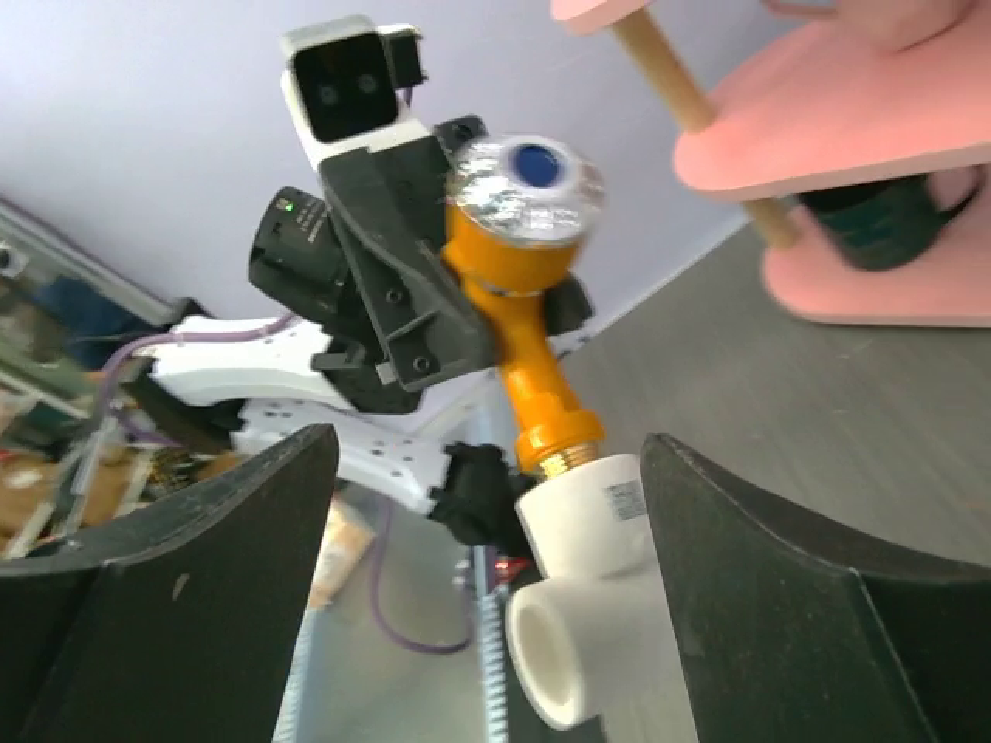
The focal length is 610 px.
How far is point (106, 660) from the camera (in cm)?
6.4
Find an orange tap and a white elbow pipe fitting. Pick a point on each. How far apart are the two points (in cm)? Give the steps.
Orange tap: at (524, 202), depth ≈ 14.6 cm
White elbow pipe fitting: at (590, 646), depth ≈ 13.8 cm
Gap across the image ≈ 10.5 cm
Depth gap = 14.6 − 13.8 = 0.8 cm
Straight-line distance = √(gap across the image² + depth gap²) = √(10.5² + 0.8²) = 10.5 cm
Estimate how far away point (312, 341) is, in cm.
41.7
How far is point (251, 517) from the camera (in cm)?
10.1
